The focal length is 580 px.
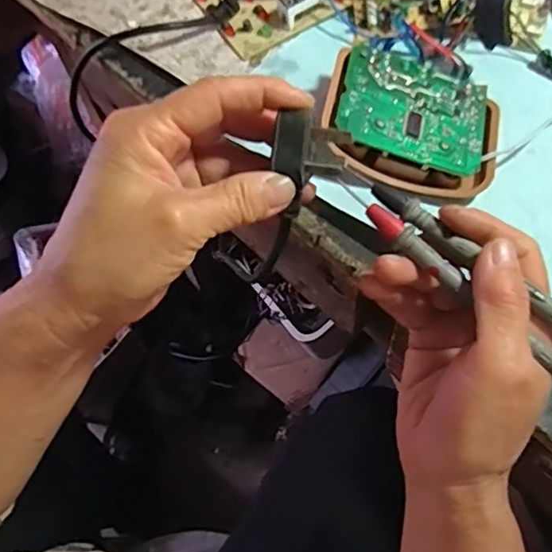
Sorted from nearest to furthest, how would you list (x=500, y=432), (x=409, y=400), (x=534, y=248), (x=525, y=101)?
(x=500, y=432), (x=534, y=248), (x=409, y=400), (x=525, y=101)

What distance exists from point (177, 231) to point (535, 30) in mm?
341

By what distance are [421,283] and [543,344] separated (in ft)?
0.200

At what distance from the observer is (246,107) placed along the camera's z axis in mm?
262

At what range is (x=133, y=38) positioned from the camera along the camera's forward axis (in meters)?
0.439

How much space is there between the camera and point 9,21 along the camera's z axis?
71.9cm

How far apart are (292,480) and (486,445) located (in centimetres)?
30.2

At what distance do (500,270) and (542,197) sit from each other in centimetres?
15.9

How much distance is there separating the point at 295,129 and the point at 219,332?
0.915 meters

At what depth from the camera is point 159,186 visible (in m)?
0.250

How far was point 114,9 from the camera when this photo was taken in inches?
18.58

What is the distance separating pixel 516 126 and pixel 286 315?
55.1 cm

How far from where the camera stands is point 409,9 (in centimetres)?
42.1

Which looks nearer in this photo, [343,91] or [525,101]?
[343,91]

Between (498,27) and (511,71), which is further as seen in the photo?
(511,71)

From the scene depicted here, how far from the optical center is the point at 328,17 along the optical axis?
446mm

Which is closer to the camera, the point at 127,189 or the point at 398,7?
the point at 127,189

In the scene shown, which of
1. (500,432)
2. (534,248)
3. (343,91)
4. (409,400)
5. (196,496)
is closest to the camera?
(500,432)

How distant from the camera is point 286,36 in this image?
17.37 inches

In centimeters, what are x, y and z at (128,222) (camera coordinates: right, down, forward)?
(-5.9, -2.2, 24.3)

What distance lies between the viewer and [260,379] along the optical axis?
38.96 inches

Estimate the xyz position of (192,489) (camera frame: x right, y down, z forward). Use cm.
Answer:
(-14.4, 37.4, 103.1)

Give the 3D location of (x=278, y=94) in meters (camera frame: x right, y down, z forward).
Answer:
(0.002, -0.081, 0.260)
